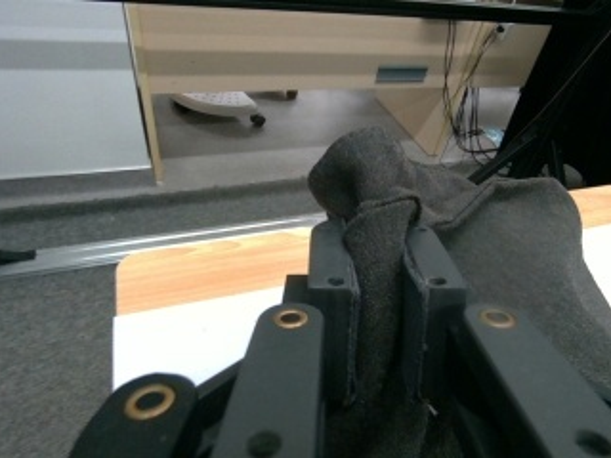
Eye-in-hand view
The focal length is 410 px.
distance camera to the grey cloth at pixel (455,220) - 13.4 cm
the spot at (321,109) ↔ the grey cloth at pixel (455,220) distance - 198.9 cm
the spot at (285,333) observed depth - 6.8 cm
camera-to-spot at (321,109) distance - 203.4 cm
